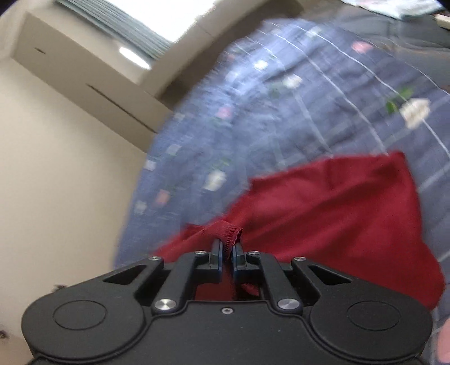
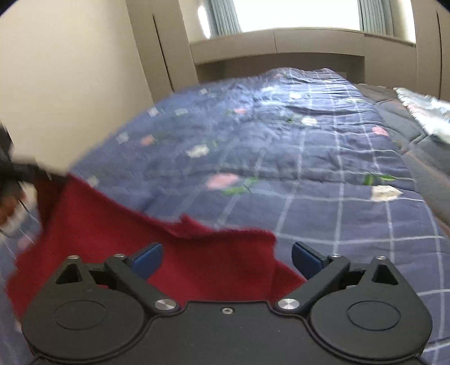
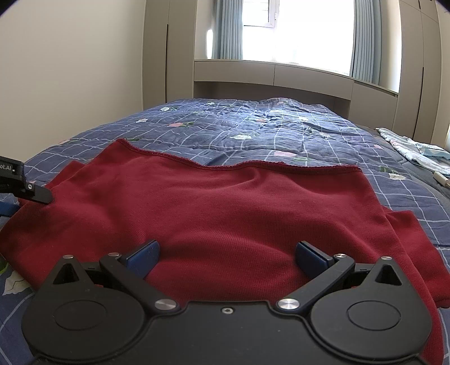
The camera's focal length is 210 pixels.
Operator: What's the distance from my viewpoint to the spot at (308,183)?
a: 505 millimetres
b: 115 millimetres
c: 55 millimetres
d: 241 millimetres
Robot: d
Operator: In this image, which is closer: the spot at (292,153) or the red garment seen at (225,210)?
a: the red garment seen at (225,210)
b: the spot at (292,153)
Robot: a
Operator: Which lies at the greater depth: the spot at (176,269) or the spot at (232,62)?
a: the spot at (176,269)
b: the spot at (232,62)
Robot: b
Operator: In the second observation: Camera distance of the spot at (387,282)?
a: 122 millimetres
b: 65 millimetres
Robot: b
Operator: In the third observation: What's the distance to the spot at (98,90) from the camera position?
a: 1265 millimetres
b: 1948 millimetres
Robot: a
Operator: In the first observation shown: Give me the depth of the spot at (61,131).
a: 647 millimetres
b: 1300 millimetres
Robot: b
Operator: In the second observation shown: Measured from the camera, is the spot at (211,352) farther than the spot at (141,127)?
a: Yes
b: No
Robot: b
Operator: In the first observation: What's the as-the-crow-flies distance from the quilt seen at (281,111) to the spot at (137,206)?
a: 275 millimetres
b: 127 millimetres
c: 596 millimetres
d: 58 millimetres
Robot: c
